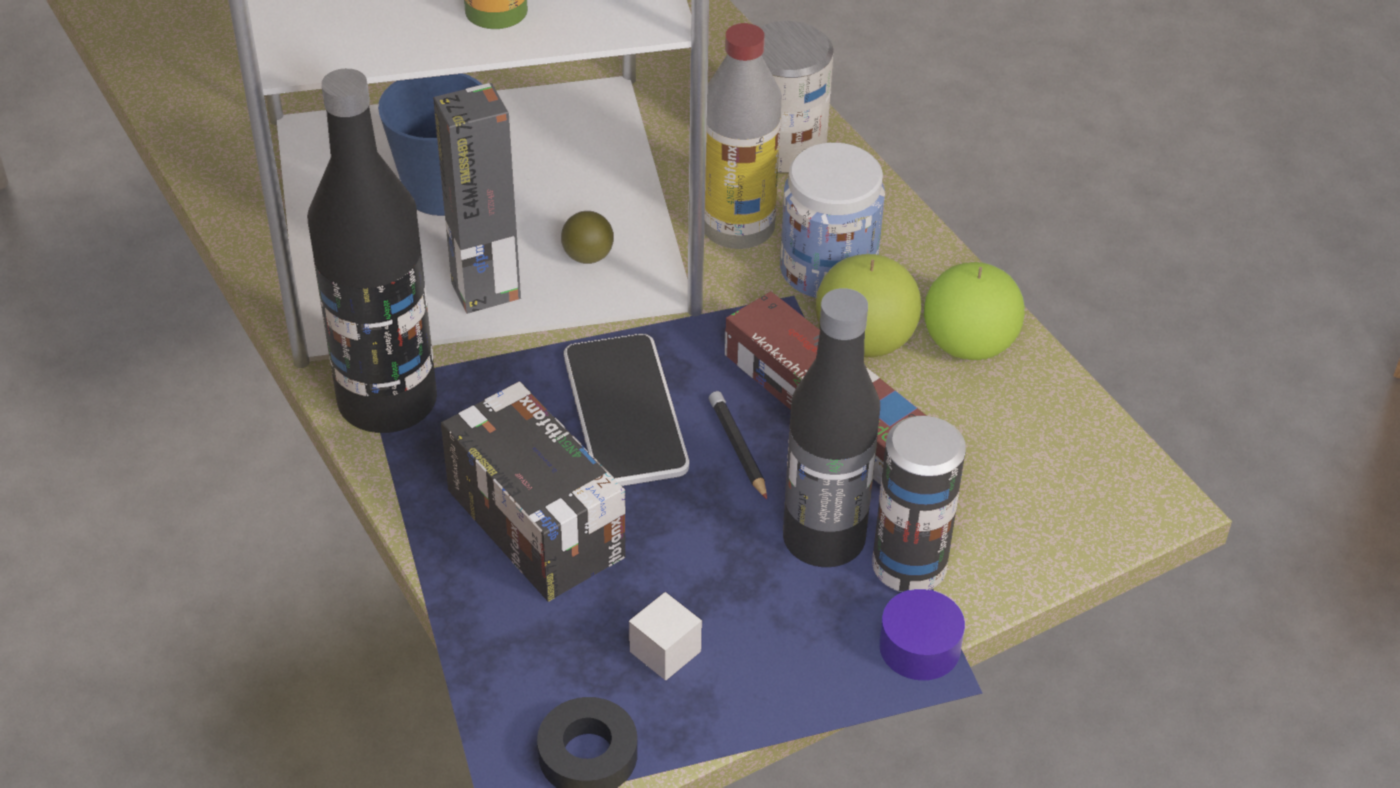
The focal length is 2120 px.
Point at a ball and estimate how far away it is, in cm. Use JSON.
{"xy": [587, 237], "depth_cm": 168.0}
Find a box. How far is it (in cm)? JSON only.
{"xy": [534, 490], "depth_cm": 145.2}
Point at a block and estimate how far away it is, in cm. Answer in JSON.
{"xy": [665, 636], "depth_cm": 142.0}
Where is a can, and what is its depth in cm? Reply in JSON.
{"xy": [917, 503], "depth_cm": 141.6}
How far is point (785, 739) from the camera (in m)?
1.406
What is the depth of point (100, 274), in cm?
281.1
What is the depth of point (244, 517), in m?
2.527
